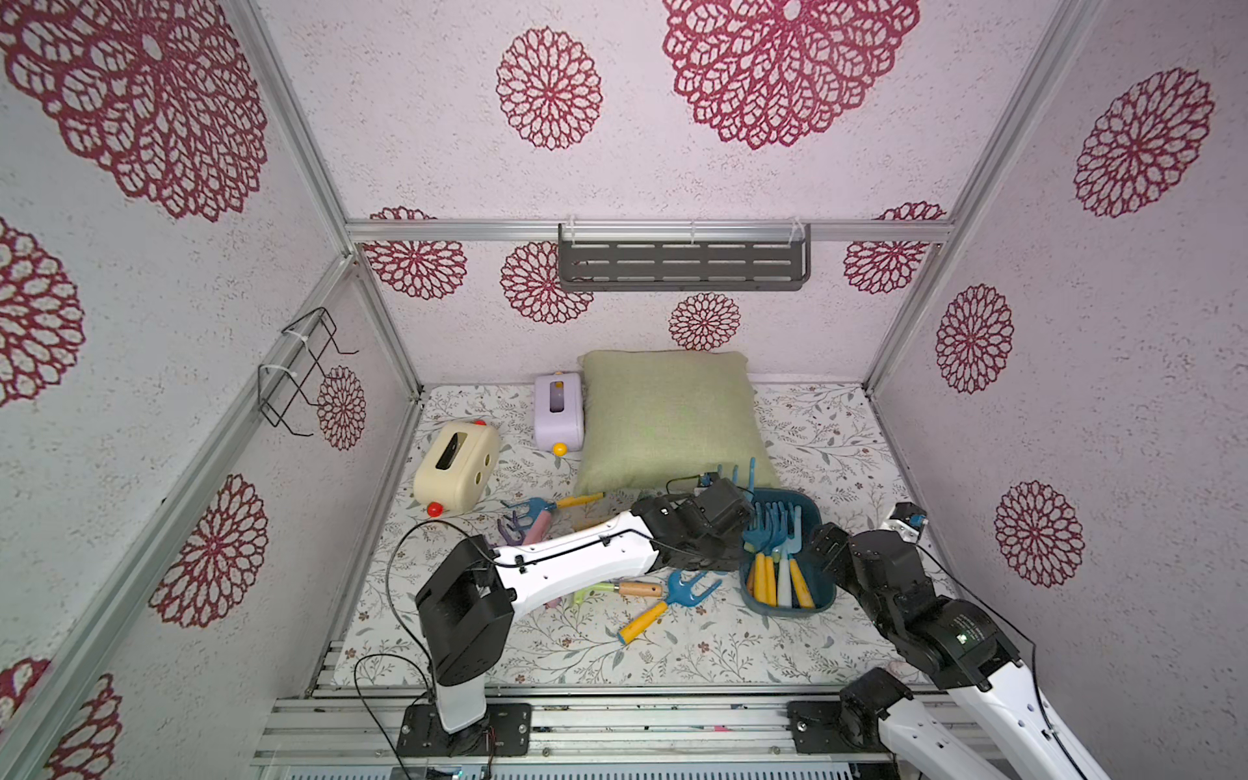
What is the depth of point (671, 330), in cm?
117.6
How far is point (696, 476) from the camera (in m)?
0.741
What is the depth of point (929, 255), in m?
1.016
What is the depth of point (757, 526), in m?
0.964
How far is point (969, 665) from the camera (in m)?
0.468
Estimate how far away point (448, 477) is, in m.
0.956
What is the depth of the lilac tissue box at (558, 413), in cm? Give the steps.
True span ≈ 10.8 cm
Endpoints: (534, 413), (583, 413)
Span in pixels = 583 - 534 = 49 px
Focal length ≈ 480 px
Distance from the camera = focal length × true span / span in pixels = 480 × 10.8 / 49 = 105.8 cm
